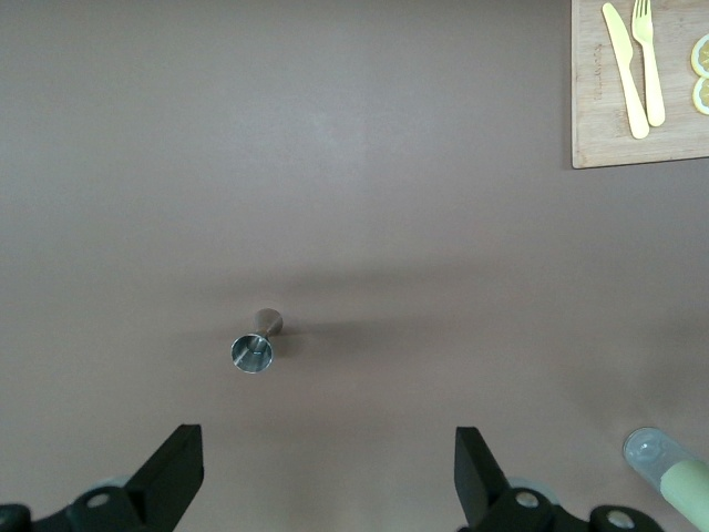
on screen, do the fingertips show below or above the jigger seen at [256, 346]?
Below

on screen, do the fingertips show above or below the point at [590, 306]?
Below

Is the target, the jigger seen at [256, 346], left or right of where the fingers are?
Left

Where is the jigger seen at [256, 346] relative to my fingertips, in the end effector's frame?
11.2 cm to the left; 5.9 cm down; 34.4 cm forward

